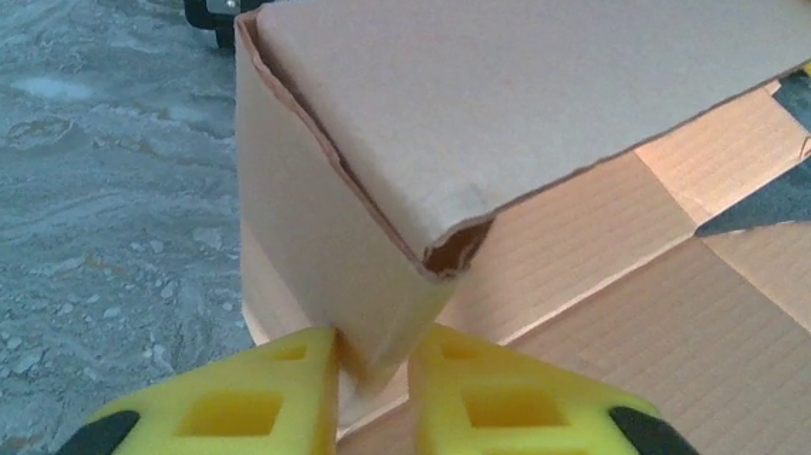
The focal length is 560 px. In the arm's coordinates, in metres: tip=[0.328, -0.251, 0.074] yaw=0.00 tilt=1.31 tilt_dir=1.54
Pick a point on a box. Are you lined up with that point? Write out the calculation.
Box: pixel (534, 115)
Where the gripper would land if it went straight down: (370, 354)
Error right in the image ≈ 0.014 m
Error up in the image ≈ 0.003 m
Image right, in the arm's axes = (cos(yaw), sin(yaw)) = (cos(0.00), sin(0.00)) = (1.000, 0.000)
Image up, in the arm's axes = (-sin(yaw), cos(yaw)) = (0.000, 1.000)
Move = error right × image right + error up × image up = 0.014 × (1.000, 0.000) + 0.003 × (0.000, 1.000) = (0.014, 0.003) m
Target = tip + move = (0.328, -0.251) + (0.014, 0.003) = (0.342, -0.248) m
Distance to move = √(0.014² + 0.003²) = 0.014 m
Lined up (within 0.02 m)? 0.014 < 0.02, so yes
